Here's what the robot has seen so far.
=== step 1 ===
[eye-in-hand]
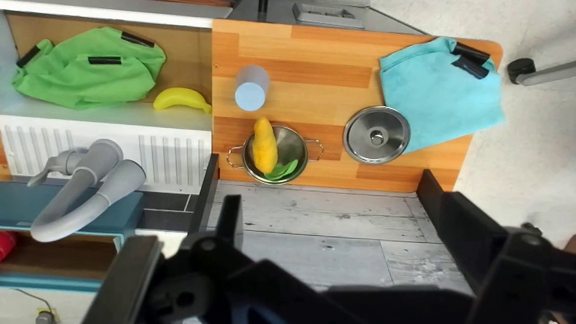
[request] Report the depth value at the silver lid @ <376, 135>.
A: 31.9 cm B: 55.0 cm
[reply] B
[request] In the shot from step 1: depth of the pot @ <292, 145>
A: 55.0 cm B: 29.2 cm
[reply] A
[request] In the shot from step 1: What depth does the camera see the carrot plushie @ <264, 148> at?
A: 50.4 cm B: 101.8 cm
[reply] A
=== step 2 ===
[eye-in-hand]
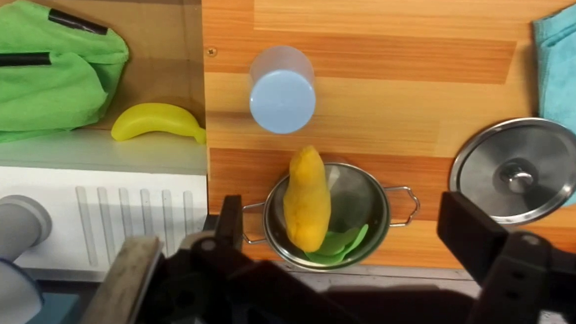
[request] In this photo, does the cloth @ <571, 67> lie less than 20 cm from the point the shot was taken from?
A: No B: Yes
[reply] A
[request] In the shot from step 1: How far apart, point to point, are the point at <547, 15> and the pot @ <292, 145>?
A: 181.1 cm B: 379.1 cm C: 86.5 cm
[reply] C
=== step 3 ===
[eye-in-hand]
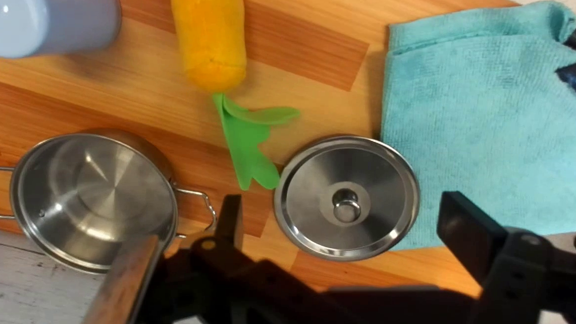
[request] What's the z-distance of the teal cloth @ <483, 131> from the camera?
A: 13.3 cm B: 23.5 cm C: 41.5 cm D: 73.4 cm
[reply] B
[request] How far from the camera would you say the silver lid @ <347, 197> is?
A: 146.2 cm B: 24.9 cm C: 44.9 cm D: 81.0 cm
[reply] B
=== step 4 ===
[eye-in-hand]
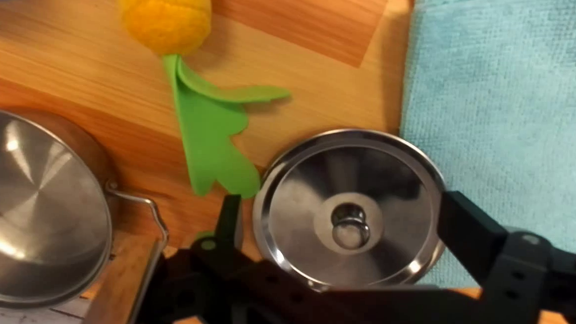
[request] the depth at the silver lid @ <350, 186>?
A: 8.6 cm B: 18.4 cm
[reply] B
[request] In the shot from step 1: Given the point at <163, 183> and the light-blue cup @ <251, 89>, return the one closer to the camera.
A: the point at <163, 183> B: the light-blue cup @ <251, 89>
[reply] B
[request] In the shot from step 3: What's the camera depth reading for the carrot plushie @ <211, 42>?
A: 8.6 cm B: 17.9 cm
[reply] B
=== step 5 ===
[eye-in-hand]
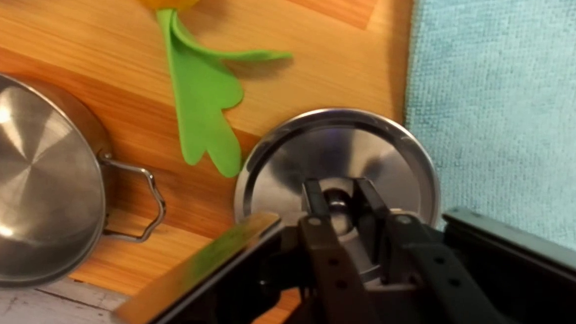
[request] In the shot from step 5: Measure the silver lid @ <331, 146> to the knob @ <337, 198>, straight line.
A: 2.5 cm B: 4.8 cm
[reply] A
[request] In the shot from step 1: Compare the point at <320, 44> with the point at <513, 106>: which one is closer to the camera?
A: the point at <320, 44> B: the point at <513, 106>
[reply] A
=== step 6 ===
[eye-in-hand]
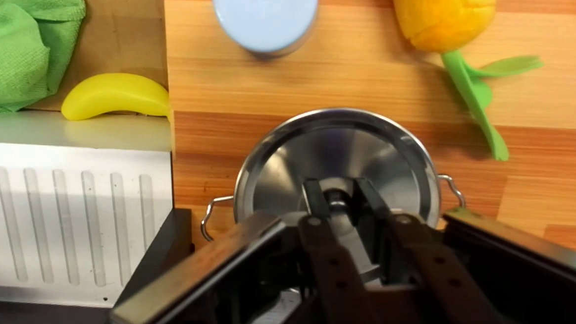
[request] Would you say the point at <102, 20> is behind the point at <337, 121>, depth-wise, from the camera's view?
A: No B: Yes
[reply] B
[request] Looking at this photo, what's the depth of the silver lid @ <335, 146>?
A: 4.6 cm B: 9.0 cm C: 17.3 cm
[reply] C
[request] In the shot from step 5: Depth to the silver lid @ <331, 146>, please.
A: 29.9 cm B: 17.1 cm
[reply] B
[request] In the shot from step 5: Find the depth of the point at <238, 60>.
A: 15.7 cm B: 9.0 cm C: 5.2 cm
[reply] A
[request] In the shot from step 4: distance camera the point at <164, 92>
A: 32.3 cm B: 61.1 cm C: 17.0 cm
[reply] C
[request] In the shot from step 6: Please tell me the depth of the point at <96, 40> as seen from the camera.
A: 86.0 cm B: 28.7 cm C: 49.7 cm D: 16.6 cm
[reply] B
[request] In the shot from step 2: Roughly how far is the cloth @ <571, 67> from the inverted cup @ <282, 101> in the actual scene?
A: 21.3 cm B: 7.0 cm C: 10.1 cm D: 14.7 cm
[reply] A
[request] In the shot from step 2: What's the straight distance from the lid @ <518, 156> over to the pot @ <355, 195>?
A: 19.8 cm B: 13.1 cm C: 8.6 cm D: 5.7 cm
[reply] B
